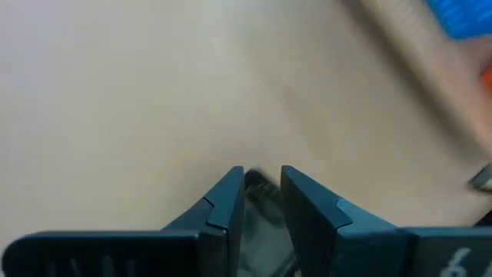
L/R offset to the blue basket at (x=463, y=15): right 17cm
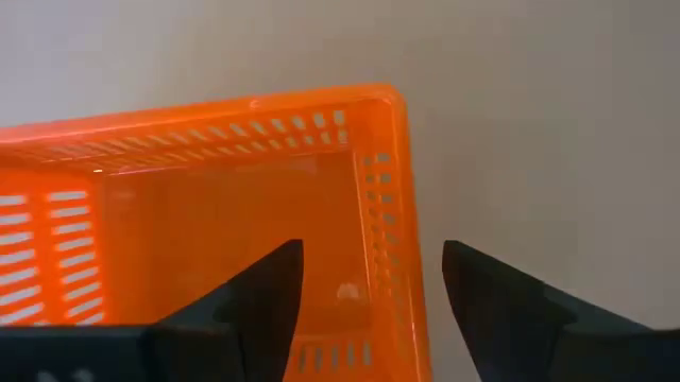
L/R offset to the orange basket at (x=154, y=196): left 9cm
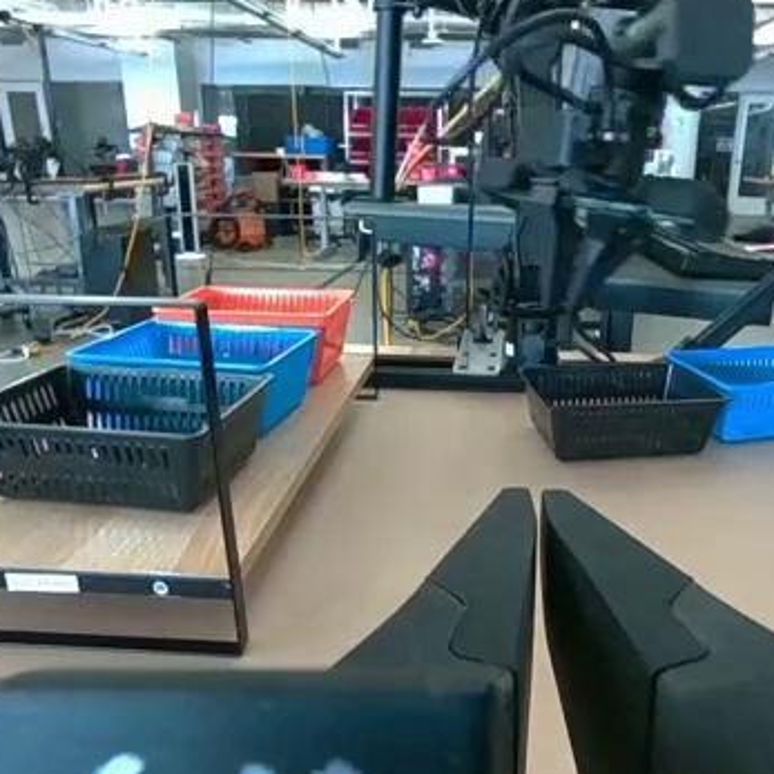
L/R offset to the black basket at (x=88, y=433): left 23cm
